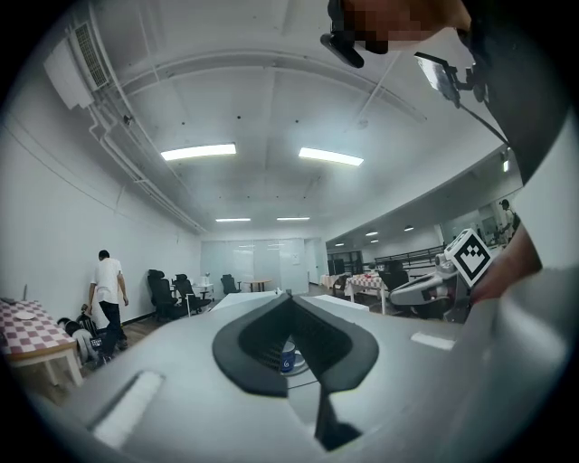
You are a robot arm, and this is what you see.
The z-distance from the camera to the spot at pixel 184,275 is 2.96 m.
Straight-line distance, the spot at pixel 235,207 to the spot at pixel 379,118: 5.77 m.
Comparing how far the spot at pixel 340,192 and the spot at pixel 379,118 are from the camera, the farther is the spot at pixel 340,192.
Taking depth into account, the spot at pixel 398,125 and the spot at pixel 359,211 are 2.75 m apart.
